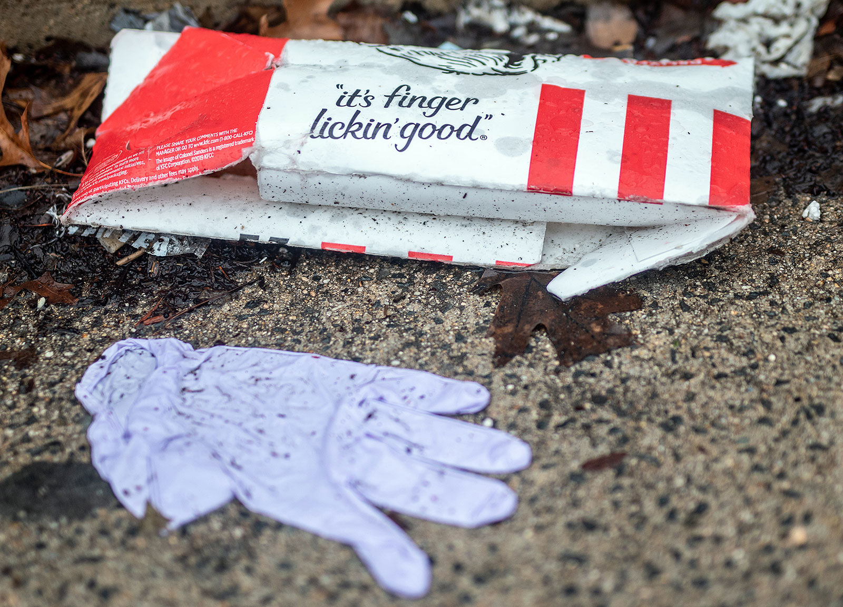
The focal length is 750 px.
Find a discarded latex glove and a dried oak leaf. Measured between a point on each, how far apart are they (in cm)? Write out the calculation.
Discarded latex glove: at (299, 446), depth ≈ 29.6 cm
Dried oak leaf: at (554, 316), depth ≈ 34.0 cm
Gap across the image ≈ 12.1 cm
Depth gap = 34.0 - 29.6 = 4.4 cm
Distance = √(gap across the image² + depth gap²) = √(12.1² + 4.4²) = 12.9 cm
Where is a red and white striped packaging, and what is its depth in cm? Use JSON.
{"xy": [422, 150], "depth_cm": 33.4}
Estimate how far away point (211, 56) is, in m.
0.38
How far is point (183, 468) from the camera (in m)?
0.29
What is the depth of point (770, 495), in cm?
27.2
